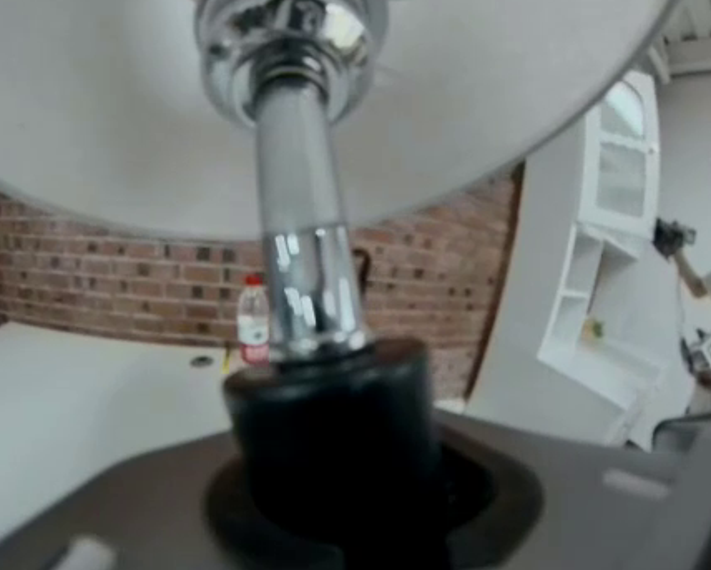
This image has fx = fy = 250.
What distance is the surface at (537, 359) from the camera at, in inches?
~30.6 inches
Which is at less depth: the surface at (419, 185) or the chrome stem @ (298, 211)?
the chrome stem @ (298, 211)
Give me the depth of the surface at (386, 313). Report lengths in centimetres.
~89.1 centimetres
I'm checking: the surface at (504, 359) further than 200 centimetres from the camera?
no
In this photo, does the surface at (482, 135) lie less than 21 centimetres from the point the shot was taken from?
yes
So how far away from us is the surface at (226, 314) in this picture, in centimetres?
~73.6 centimetres
